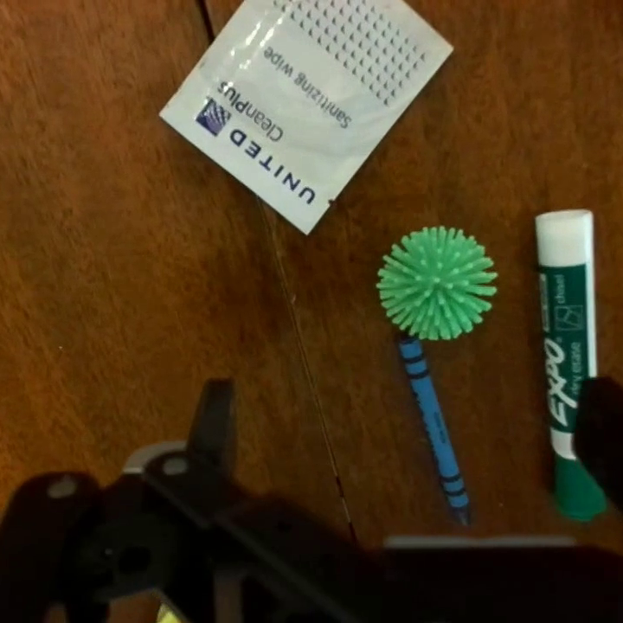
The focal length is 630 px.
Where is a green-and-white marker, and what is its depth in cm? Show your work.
Location: (570, 346)
Opposite edges: (563, 210), (578, 520)
Apparent span = sqrt((578 - 563)^2 + (520 - 210)^2) = 310 px
Real span: about 12.1 cm
Depth = focal length * real span / apparent span = 630 * 12.1 / 310 = 24.6 cm
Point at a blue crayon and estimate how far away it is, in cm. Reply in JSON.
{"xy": [434, 424], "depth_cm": 23.7}
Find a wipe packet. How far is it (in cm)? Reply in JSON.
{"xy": [306, 104], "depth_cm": 21.5}
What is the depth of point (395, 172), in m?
0.226
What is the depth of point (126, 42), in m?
0.210
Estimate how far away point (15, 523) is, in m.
0.099
